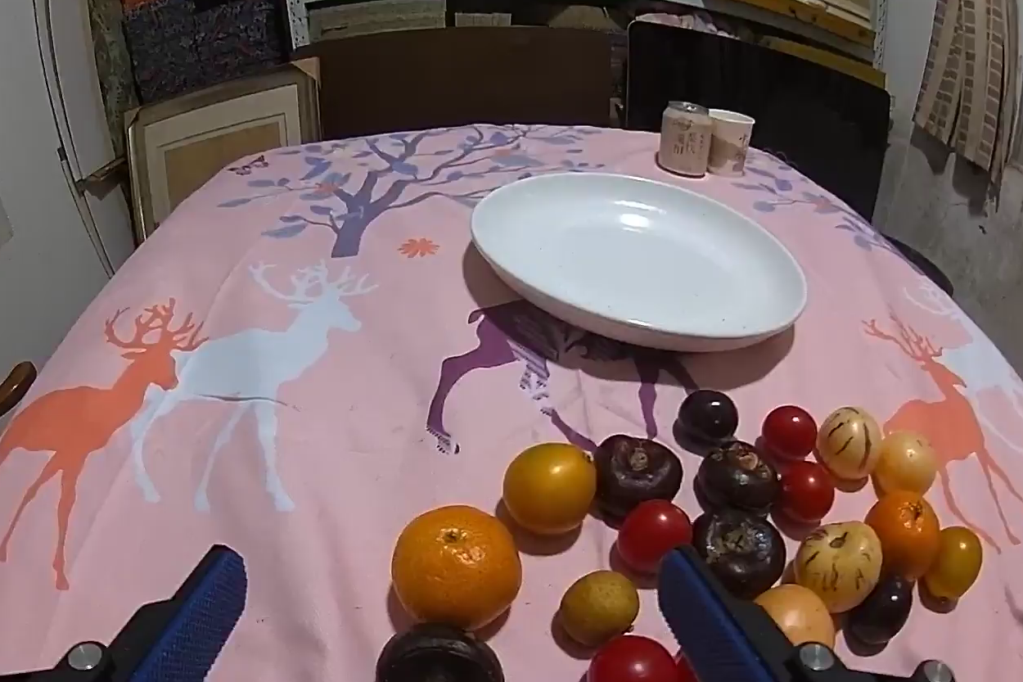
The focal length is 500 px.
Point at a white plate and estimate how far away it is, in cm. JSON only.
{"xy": [642, 261], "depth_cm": 36.0}
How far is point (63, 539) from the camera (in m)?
0.198
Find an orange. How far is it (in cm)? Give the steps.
Pixel: (455, 567)
Edges: (393, 554), (521, 577)
Apparent size = sqrt((521 - 393)^2 + (577 - 554)^2) = 130 px
True size ≈ 4.6 cm
Distance = focal length * true size / apparent size = 500 * 4.6 / 130 = 17.7 cm
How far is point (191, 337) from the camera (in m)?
0.320
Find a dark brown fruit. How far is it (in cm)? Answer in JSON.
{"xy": [732, 476], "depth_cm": 20.0}
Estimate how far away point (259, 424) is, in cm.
25.6
